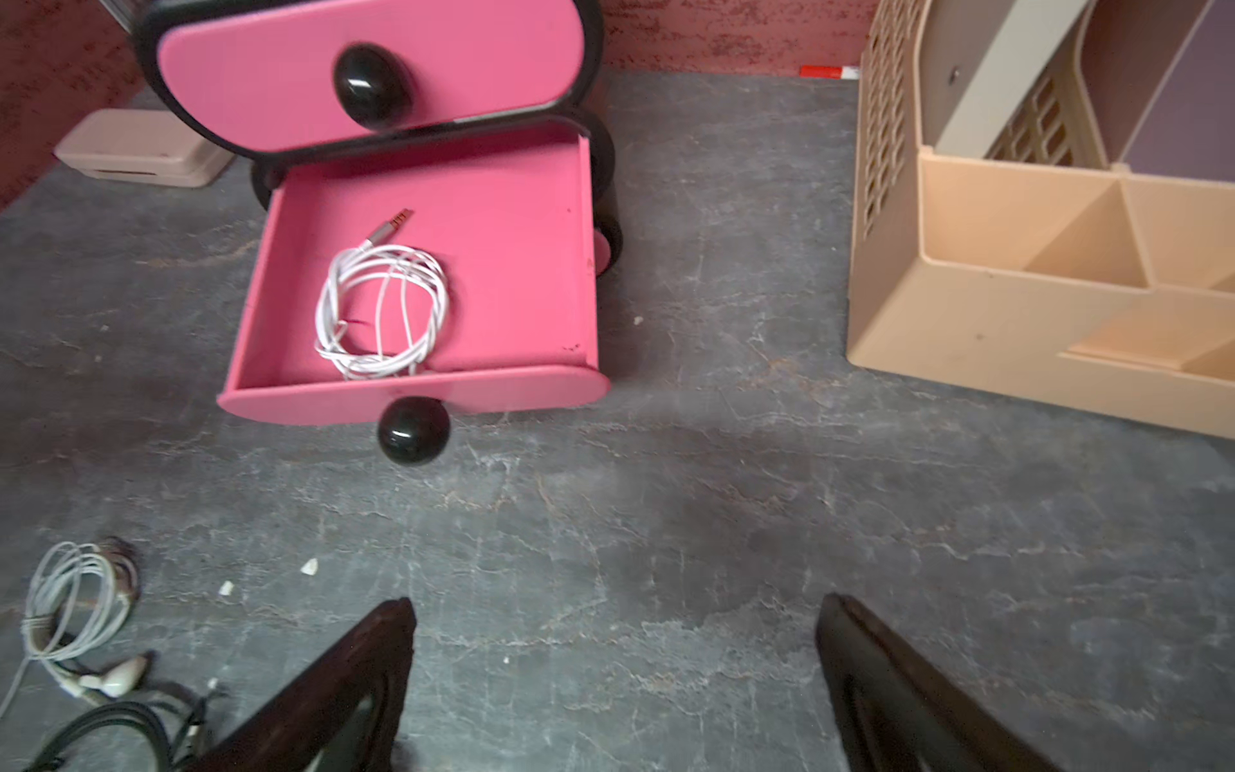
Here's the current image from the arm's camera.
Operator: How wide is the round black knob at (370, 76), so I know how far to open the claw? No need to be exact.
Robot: around 1 inch
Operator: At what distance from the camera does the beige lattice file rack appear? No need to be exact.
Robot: around 7 inches
